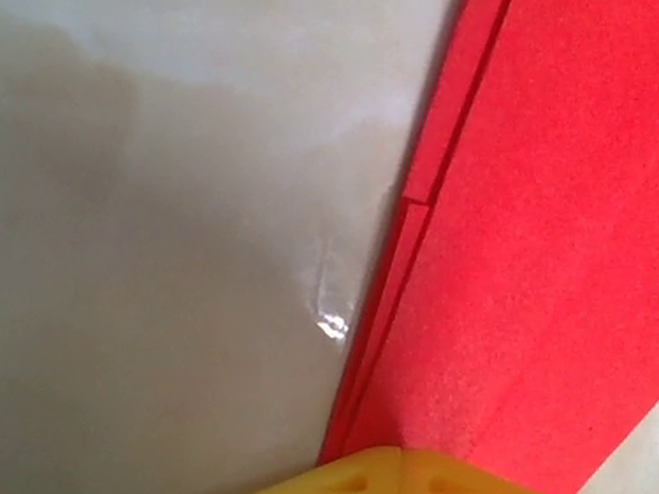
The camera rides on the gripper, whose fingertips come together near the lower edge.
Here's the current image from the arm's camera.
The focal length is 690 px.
Q: How far off is the red paper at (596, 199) from the hand's fingertips, in cm? Roughly is fine.
A: Right now, the red paper is 5 centimeters from the gripper tips.
